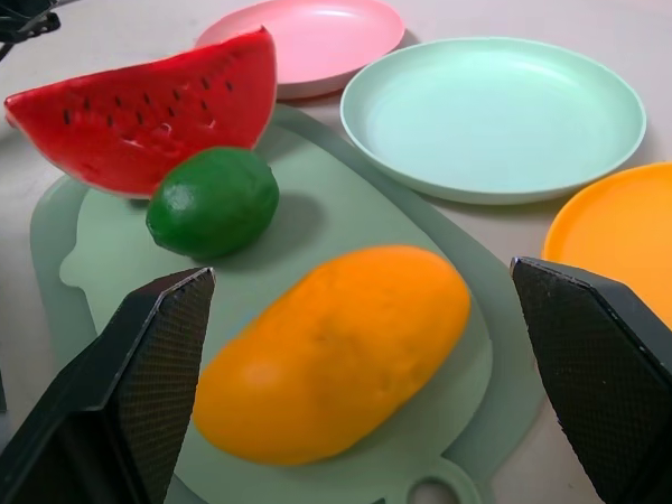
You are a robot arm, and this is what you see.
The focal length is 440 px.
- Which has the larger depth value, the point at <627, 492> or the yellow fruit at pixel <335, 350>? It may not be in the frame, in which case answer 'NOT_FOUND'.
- the yellow fruit at pixel <335, 350>
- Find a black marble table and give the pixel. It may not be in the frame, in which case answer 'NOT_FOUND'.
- NOT_FOUND
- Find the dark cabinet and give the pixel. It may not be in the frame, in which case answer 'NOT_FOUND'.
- NOT_FOUND
